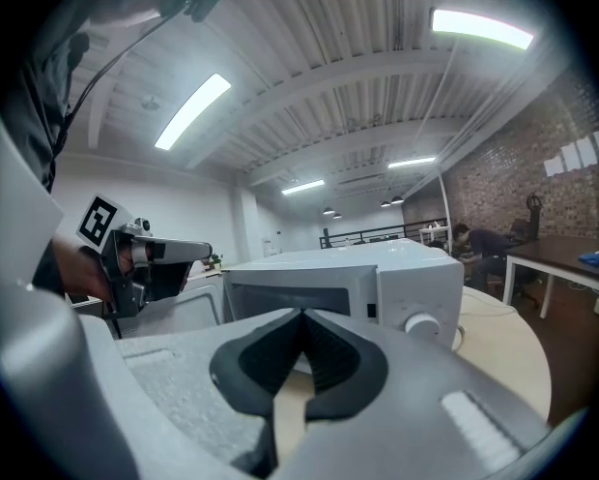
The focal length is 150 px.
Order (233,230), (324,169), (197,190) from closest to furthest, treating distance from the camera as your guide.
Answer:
(197,190) → (233,230) → (324,169)

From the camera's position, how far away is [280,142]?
2472 mm

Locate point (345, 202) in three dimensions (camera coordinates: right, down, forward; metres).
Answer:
(1.615, -1.312, 4.945)

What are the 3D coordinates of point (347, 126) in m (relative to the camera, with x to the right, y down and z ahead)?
(0.846, -2.025, 2.153)

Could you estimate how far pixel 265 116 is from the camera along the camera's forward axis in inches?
58.23

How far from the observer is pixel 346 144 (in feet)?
7.85

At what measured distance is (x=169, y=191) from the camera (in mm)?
1942

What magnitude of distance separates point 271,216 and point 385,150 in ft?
12.01

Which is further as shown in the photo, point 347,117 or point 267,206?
point 267,206

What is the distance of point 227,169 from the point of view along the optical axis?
3.05m

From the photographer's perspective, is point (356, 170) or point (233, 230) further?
point (356, 170)

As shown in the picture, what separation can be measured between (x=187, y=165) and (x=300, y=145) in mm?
2152

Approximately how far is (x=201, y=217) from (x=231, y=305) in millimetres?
2842

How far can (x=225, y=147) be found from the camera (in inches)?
89.13

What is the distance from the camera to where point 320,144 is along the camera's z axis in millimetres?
2592

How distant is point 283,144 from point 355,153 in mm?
1767

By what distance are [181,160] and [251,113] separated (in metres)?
1.73

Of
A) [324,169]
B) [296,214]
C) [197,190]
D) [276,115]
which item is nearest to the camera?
[276,115]

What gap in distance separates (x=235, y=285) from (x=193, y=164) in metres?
2.77

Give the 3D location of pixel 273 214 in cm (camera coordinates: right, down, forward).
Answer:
(-80.9, -81.0, 455.8)

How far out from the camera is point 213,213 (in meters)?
2.76

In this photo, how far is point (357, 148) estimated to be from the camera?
2.38 m
